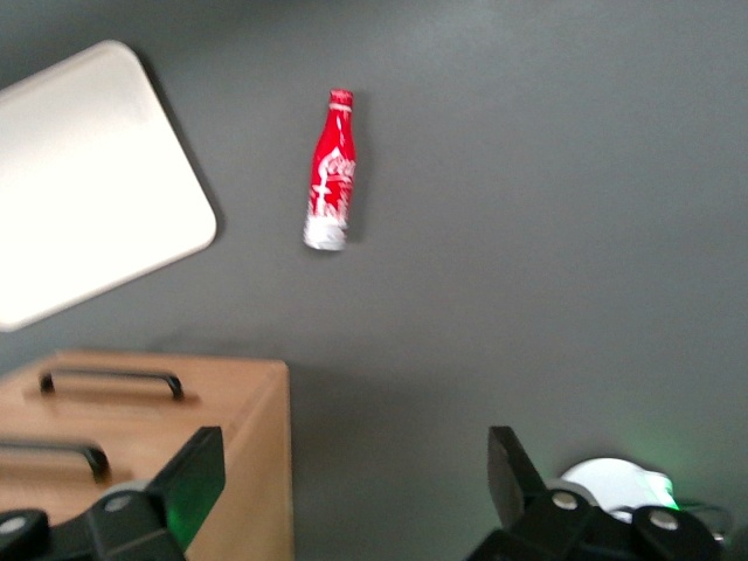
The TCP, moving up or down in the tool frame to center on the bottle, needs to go 15 centimeters up.
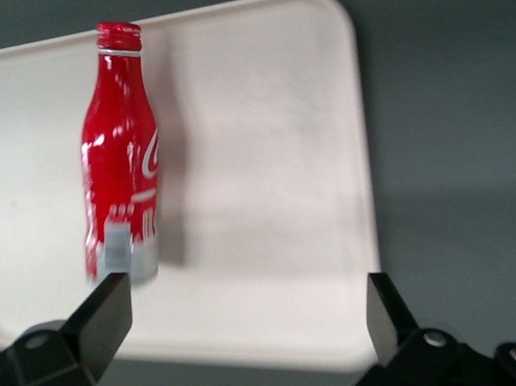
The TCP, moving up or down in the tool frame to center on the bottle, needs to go 4 centimeters up.
